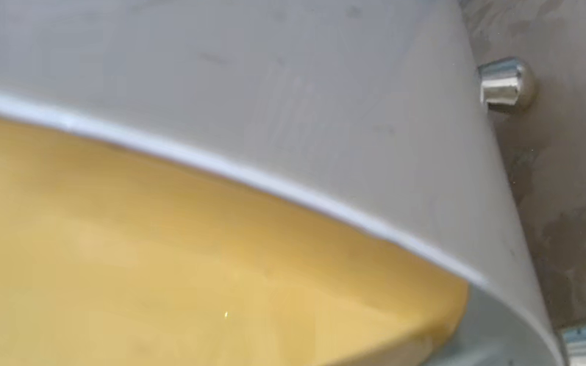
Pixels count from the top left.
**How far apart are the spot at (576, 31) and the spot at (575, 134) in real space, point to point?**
5.0 centimetres or so.

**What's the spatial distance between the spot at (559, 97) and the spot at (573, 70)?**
I'd say 1.3 centimetres.

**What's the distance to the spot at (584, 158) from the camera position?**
I'd estimate 18.7 centimetres.

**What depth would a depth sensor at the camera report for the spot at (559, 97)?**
Somewhere near 21.0 centimetres.

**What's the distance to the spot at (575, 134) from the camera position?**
Looks like 19.6 centimetres.

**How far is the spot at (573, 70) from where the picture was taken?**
Depth: 20.5 centimetres.

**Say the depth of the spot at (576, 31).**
20.9 centimetres from the camera.

